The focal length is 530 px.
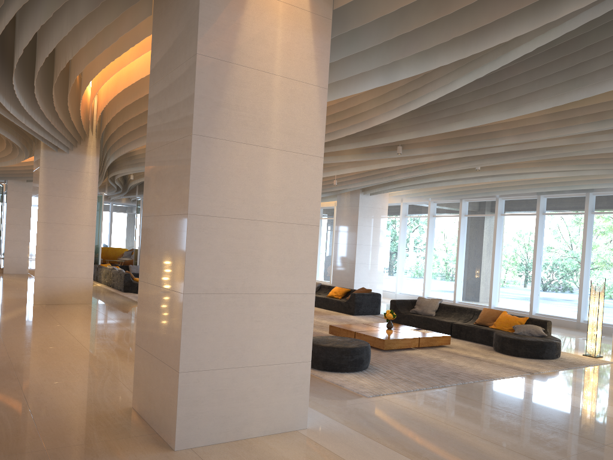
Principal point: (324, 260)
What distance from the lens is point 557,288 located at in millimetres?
14322

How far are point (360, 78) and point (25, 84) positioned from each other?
5.58 meters

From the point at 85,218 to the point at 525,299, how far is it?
11.9 m

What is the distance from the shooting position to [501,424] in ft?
17.6

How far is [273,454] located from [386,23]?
400 cm

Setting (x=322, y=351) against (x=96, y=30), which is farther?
(x=322, y=351)

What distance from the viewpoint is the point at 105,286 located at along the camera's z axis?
17.4m

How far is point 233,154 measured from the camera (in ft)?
14.3

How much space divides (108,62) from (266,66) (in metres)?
3.58

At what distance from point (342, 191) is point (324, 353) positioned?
10584 mm

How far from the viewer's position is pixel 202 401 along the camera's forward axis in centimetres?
431

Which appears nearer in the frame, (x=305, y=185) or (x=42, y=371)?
(x=305, y=185)

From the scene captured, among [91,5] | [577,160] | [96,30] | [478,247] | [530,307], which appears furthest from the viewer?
[478,247]

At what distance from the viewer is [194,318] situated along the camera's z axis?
13.9 ft

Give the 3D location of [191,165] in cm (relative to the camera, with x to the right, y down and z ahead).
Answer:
(-105, -75, 415)

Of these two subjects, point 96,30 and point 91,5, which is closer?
point 91,5

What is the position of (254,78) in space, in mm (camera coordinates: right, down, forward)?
(-589, -1518, 4417)

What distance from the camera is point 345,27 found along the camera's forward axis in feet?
16.7

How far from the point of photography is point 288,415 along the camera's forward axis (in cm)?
478

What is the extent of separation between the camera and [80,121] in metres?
11.5

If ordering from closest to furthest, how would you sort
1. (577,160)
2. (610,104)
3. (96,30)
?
(96,30) < (610,104) < (577,160)

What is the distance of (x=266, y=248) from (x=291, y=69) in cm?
157

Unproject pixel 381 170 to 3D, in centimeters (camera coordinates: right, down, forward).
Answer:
(143, -228, 1340)
